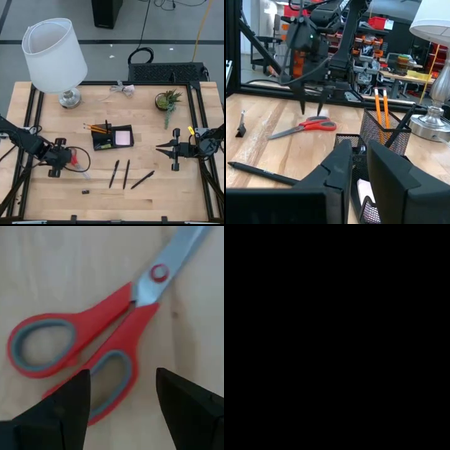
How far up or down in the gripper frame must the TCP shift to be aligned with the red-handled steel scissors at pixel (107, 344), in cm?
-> up by 1.2cm
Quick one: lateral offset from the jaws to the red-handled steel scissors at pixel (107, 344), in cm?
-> left by 0.7cm
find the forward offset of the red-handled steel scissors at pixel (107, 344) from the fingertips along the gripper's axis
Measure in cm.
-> 1.4cm
